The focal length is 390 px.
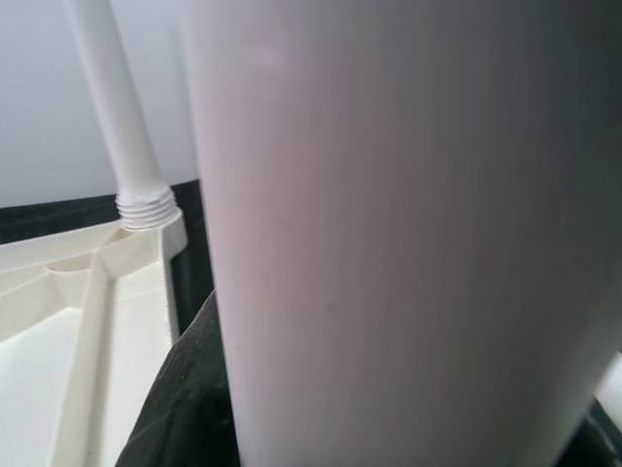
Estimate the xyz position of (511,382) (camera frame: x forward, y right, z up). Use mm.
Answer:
(62, 32, -25)

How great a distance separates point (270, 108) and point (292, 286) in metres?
0.026

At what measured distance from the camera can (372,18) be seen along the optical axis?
0.046 m

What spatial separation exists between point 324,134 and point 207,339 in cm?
4.0

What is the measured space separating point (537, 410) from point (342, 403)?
0.111ft

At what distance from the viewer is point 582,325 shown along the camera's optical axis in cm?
6.3

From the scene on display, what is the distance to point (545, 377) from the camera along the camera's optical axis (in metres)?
0.063

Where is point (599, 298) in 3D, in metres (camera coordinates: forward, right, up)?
(0.062, 0.046, -0.011)

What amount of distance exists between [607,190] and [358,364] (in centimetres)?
4.2

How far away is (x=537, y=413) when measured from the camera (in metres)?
0.066

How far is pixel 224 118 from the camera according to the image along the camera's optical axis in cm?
6.9

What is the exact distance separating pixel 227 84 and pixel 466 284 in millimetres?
49

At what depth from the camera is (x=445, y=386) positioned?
2.37 inches

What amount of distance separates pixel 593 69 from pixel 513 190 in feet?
0.053

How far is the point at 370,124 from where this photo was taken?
49 mm

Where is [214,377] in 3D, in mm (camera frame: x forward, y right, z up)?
(62, -15, -24)

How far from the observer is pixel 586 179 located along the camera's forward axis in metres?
0.051

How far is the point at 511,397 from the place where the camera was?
0.207 feet
